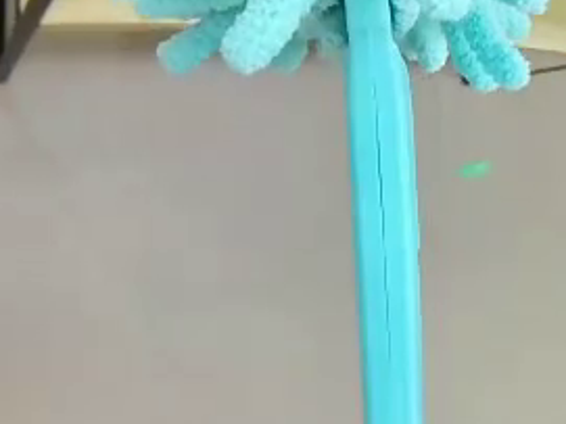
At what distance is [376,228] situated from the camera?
12.1 centimetres

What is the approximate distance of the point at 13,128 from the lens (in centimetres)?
50.2

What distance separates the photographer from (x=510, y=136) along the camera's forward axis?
2.266 feet

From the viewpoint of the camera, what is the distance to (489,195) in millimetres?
680

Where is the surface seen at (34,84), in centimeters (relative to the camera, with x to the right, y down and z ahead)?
(-17.4, -9.2, 50.8)

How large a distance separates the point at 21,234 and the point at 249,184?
17.6 cm

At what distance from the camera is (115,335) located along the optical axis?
20.99 inches

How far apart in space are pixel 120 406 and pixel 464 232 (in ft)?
1.108

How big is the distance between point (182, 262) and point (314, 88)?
17.5cm

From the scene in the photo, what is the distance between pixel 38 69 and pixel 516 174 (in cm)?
43.9

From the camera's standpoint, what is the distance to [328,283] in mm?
610

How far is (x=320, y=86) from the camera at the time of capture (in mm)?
607

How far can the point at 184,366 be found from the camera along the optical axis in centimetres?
55.7

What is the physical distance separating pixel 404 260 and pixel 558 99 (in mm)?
658

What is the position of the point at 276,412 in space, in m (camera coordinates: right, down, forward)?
(-0.007, 0.159, 0.588)

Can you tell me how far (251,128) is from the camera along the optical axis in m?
0.581

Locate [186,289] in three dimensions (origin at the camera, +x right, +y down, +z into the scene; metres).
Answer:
(-0.072, 0.056, 0.557)
